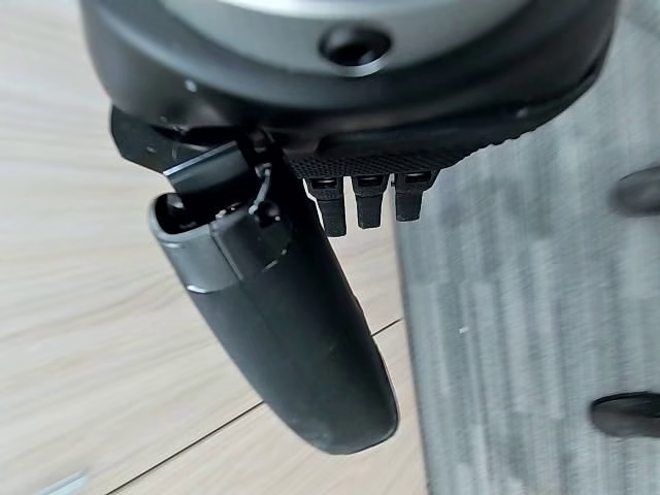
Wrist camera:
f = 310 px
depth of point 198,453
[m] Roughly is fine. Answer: 0.33 metres
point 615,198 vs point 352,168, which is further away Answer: Point 615,198
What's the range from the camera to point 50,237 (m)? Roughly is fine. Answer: 0.26 metres
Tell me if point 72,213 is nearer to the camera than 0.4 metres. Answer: Yes
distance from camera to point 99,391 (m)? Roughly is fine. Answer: 0.27 metres
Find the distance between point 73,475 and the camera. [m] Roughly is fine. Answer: 0.25 metres
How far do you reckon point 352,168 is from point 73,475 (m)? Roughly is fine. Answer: 0.33 metres
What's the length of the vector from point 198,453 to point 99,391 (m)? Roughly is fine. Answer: 0.13 metres
